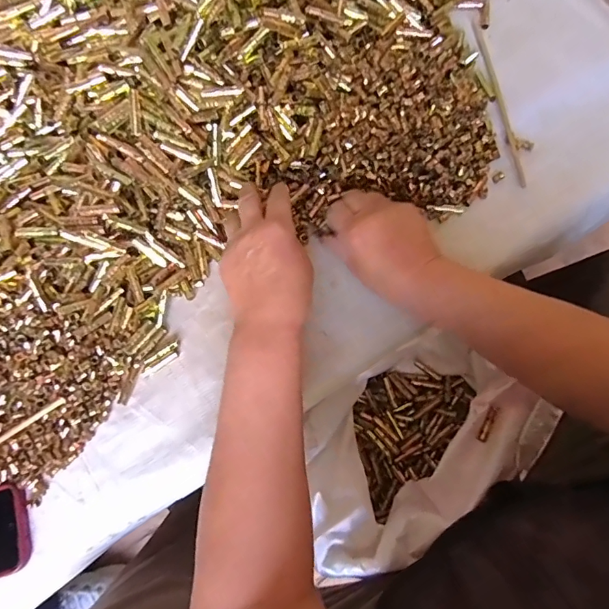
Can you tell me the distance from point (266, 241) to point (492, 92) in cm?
32.9

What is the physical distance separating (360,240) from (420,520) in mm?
282

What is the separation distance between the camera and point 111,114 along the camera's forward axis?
1.468 feet

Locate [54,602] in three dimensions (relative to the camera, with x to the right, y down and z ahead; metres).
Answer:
(-0.371, 0.443, 0.682)

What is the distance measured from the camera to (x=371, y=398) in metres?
0.588

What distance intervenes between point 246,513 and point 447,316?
0.239 metres

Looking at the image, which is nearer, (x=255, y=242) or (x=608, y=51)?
(x=255, y=242)

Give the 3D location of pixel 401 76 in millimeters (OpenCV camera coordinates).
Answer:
(98, -229, 464)

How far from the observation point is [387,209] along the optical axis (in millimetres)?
416

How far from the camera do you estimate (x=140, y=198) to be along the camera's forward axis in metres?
0.472

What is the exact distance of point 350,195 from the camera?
0.448 metres

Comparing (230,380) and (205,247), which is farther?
(205,247)

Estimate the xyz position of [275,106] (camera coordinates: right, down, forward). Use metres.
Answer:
(-0.028, -0.195, 0.460)

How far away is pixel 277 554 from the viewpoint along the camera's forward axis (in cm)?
30.0

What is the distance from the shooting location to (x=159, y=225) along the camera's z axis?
18.97 inches

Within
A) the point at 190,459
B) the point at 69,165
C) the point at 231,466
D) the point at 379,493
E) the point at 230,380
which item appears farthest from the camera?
the point at 379,493

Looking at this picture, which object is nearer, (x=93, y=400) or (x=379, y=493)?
(x=93, y=400)

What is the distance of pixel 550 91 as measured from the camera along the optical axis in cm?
50.6

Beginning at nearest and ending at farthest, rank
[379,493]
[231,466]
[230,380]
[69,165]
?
1. [231,466]
2. [230,380]
3. [69,165]
4. [379,493]

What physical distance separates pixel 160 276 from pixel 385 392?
311 millimetres

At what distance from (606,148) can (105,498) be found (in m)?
0.630

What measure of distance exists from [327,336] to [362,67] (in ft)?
0.894

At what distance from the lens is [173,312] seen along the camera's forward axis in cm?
48.6
